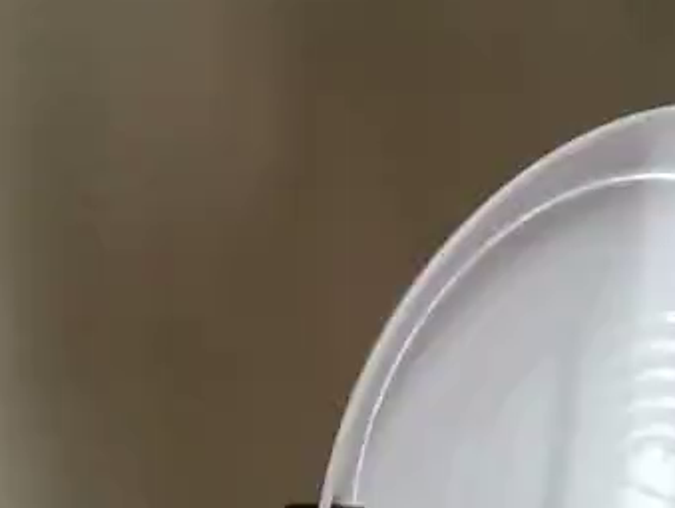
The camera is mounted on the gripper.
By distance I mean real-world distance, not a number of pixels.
The distance of point x=528, y=190 from point x=393, y=158 is about 23 centimeters.
The distance from point x=345, y=146 to point x=48, y=477 is 21 centimeters.
Straight-line distance, point x=118, y=200 to point x=84, y=351: 7 centimeters.
From the lens, point x=528, y=190 is about 16 centimeters away.
